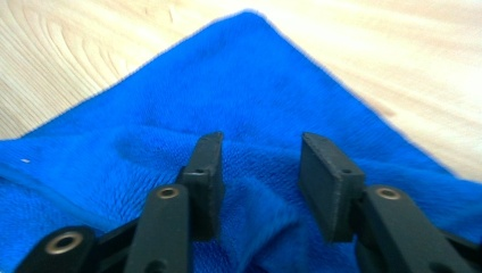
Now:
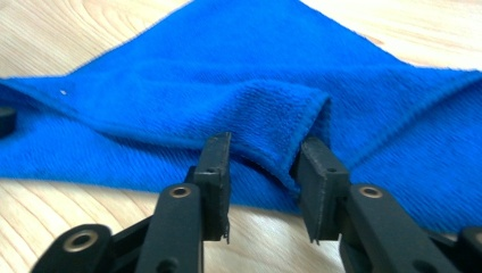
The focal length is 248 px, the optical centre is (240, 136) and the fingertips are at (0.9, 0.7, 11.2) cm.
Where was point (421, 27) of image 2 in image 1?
[437, 97]
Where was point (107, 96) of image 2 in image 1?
[75, 164]
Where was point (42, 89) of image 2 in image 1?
[2, 158]
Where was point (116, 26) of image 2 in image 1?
[97, 67]
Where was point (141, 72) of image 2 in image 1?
[116, 137]
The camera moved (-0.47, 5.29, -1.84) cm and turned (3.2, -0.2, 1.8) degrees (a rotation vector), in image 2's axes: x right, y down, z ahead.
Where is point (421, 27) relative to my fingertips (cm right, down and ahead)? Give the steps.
Match in image 1: (437, 97)
Lens distortion: small
Corrected for the turn = (437, 97) rotated by (-3.2, 0.2, -1.8) degrees = (436, 105)
Disparity in y = 105 - 27 = 78 px
Pixels from centre = 105 - 136 = -31 px
Depth = (focal length * move down - pixels from centre * move ahead) / disparity = (248 * 5.29 - (-31) * (-1.84)) / 78 = (1311.92 - 57.04) / 78 = 1254.88 / 78 = 16.1 cm
Right of the camera = (x - centre x) * depth / focal length = (421 - 240) * 16.1 / 248 = 11.8 cm
Down from the camera = (y - centre y) * depth / focal length = (27 - 136) * 16.1 / 248 = -7.1 cm
From the fingertips = (right, down, depth) - fingertips = (11.8, -7.1, 16.1) - (0.9, 0.7, 11.2) = (10.9, -7.8, 4.9) cm
Would closing now pinch that exact spot? no
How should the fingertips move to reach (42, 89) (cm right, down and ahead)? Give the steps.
Match in image 1: (2, 158)
Lens distortion: small
Corrected for the turn = (2, 158) rotated by (-3.2, 0.2, -1.8) degrees = (3, 179)
Disparity in y = 179 - 89 = 90 px
Pixels from centre = 179 - 136 = 43 px
Depth = (focal length * move down - pixels from centre * move ahead) / disparity = (248 * 5.29 - 43 * (-1.84)) / 90 = (1311.92 - (-79.12)) / 90 = 1391.04 / 90 = 15.5 cm
Right of the camera = (x - centre x) * depth / focal length = (42 - 240) * 15.5 / 248 = -12.4 cm
Down from the camera = (y - centre y) * depth / focal length = (89 - 136) * 15.5 / 248 = -2.9 cm
From the fingertips = (right, down, depth) - fingertips = (-12.4, -2.9, 15.5) - (0.9, 0.7, 11.2) = (-13.3, -3.6, 4.3) cm
Would closing now pinch that exact spot? no
